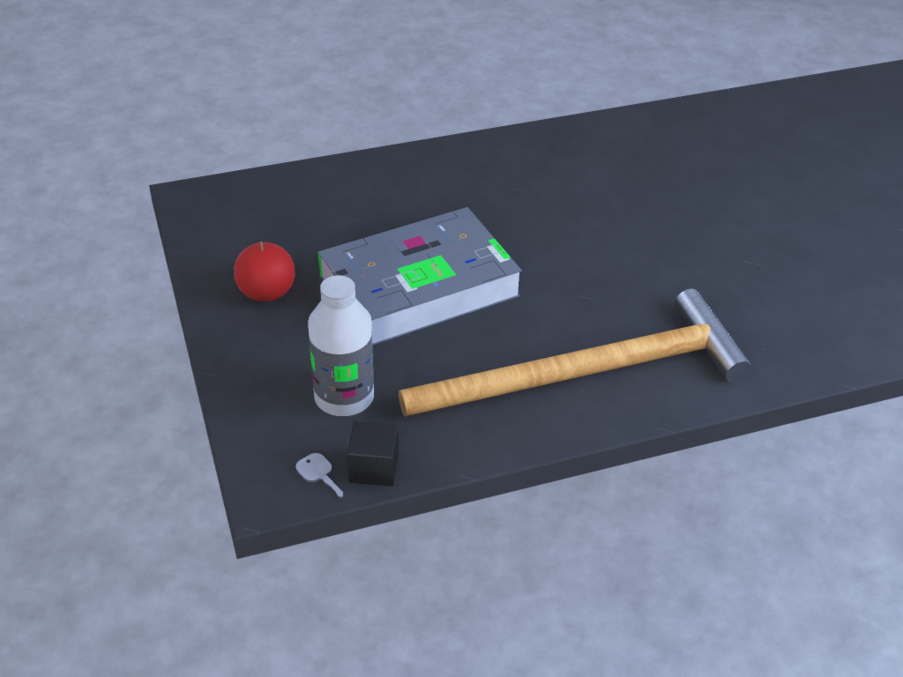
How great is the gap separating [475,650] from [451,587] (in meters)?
0.123

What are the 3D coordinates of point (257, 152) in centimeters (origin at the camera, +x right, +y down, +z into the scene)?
(-46.6, -44.4, 284.4)

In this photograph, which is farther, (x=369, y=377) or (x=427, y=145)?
(x=427, y=145)

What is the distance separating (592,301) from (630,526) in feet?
3.015

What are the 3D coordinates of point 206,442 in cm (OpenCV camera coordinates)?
(-44.8, 19.1, 217.3)

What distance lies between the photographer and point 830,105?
1508 millimetres

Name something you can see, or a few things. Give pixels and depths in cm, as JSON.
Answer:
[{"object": "key", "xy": [317, 471], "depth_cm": 105.0}, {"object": "block", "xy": [373, 453], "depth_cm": 101.8}]

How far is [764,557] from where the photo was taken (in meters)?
2.011

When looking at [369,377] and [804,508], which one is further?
[804,508]

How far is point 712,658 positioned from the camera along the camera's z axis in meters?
1.869

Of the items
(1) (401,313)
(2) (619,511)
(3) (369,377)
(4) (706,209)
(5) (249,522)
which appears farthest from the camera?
(2) (619,511)

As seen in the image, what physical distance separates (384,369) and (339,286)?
0.469 ft

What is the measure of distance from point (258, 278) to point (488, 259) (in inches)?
9.21

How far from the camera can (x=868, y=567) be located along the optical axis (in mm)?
2001

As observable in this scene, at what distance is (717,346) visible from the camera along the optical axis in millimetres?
1147

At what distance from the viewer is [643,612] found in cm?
192.8

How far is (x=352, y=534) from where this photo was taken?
202.9 cm

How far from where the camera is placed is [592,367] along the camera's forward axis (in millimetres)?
1131
